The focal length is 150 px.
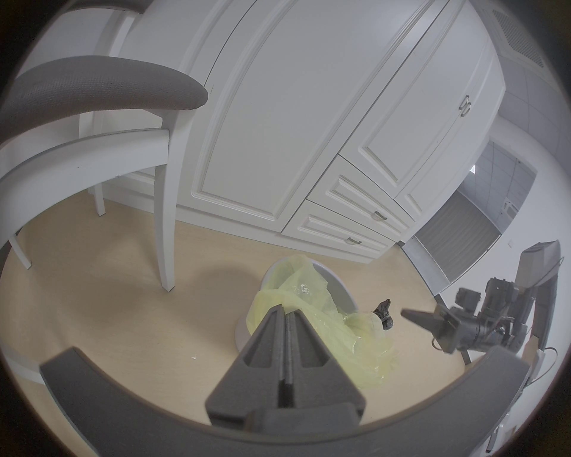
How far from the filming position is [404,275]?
4.436 feet

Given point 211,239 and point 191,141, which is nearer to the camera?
point 191,141

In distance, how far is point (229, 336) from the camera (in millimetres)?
330

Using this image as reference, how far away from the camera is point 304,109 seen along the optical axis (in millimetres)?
327

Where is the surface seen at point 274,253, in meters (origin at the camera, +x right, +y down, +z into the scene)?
(-0.050, 0.101, 0.648)

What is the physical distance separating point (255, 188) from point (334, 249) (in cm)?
54.1

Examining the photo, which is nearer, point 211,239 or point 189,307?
point 189,307

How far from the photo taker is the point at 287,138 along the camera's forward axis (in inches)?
14.79

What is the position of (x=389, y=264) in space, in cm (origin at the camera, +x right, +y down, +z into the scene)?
(101.0, 33.9, 130.4)

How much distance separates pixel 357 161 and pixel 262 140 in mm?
307

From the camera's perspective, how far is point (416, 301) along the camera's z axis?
42.31 inches

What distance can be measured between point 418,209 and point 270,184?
834mm

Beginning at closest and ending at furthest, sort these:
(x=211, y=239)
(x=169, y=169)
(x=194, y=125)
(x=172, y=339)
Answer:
(x=169, y=169) < (x=172, y=339) < (x=194, y=125) < (x=211, y=239)

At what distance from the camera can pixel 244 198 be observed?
48.2 cm

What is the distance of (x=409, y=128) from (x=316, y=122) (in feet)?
1.17

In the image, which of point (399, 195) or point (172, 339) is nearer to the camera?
point (172, 339)

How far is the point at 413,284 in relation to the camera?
1.33 meters

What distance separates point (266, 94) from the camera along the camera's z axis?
28.8cm

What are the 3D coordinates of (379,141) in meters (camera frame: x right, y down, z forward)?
(0.305, -0.285, 0.415)

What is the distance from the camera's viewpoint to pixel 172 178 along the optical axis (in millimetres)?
163

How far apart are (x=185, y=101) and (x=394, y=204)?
809 millimetres

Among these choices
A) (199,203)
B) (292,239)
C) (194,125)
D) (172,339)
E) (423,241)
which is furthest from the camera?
(423,241)

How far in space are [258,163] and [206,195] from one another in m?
0.19
